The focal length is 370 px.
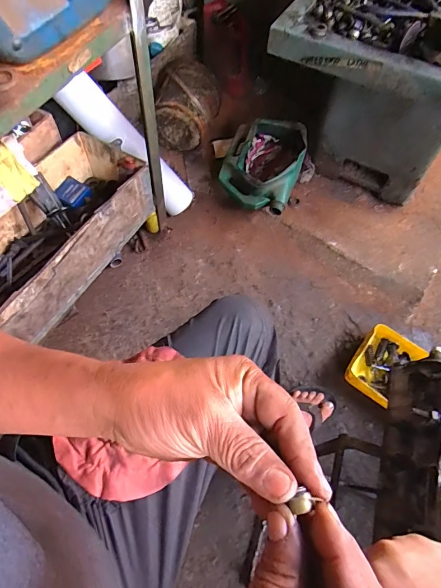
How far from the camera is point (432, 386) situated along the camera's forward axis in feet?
1.496

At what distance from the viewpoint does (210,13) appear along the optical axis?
133.1 cm

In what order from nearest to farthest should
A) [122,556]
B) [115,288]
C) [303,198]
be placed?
1. [122,556]
2. [115,288]
3. [303,198]

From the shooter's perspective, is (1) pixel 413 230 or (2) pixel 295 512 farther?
(1) pixel 413 230

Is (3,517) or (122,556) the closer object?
(3,517)

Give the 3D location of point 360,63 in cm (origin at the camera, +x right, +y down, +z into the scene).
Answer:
(20.5, -33.9, 55.0)

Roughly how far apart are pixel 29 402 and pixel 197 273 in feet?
2.755

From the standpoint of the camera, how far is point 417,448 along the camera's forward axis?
42.3 centimetres

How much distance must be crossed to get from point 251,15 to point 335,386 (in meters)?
1.211

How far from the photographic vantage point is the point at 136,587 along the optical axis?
0.362 meters

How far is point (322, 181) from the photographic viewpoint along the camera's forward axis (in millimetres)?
1200

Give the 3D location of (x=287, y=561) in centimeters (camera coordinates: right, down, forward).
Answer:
(3.1, 12.2, 17.0)

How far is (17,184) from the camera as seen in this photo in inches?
29.81

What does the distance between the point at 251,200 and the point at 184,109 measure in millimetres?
341

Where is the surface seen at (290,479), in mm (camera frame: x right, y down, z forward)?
(34, 91, 184)

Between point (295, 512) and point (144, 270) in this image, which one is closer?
point (295, 512)

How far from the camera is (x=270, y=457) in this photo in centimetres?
19.3

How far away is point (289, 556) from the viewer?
0.562 ft

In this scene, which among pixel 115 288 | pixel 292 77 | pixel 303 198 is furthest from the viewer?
pixel 292 77

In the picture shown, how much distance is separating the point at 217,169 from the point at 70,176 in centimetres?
44.9

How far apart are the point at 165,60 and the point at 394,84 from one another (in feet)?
3.207

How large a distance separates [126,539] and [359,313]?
2.746 feet

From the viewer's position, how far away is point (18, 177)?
753mm
